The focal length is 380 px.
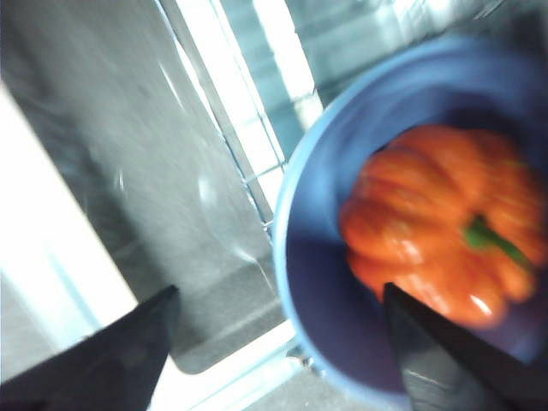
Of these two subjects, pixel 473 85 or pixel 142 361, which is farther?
pixel 473 85

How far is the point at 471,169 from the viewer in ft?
0.57

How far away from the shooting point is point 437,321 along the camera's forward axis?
0.10 metres

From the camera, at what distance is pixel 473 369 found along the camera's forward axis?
0.07m

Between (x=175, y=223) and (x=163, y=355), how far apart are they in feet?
0.45

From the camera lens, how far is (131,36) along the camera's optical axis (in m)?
0.21

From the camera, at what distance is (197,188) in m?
0.24

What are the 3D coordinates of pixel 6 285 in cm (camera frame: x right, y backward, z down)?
(-15.2, -21.5, 4.5)

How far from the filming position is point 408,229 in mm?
171

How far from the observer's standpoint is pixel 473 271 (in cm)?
17.1

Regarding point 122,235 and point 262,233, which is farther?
point 262,233

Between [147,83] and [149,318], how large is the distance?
162 millimetres

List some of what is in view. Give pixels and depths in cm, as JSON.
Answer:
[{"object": "orange pumpkin", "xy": [437, 223], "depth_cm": 17.1}]

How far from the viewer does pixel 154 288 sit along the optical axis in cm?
24.2

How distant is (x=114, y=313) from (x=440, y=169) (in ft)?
0.66

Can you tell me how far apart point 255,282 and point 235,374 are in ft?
0.22

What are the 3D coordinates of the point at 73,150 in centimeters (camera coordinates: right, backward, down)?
(-11.5, -21.5, -3.0)

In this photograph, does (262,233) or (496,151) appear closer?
(496,151)
